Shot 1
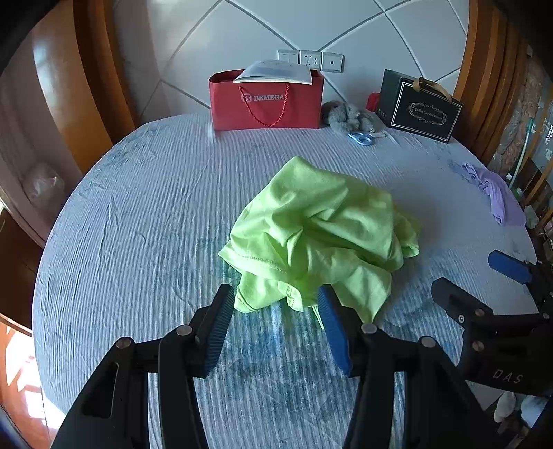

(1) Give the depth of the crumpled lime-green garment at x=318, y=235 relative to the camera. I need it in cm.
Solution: Close to 23.5 centimeters.
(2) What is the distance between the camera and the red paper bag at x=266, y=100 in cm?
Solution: 42.3 centimeters or so.
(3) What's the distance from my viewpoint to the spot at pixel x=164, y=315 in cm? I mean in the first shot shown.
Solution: I'd estimate 24.7 centimeters.
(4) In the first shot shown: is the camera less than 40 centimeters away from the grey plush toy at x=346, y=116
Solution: No
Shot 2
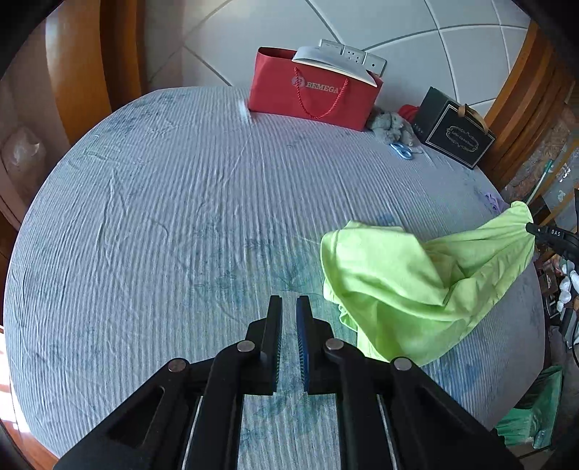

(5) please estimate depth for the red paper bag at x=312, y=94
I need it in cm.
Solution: Approximately 38.6 centimeters.
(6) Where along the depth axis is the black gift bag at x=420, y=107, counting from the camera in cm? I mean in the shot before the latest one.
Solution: Around 44.9 centimeters.
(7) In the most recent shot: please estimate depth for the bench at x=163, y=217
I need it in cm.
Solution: 26.3 centimeters.
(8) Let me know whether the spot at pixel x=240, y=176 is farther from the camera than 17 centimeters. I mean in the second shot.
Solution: Yes
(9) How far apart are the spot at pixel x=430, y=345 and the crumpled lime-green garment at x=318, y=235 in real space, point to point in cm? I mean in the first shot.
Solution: Looks like 18.1 centimeters.
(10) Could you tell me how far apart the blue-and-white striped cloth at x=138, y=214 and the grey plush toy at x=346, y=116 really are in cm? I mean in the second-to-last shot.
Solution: My estimate is 54.5 centimeters.
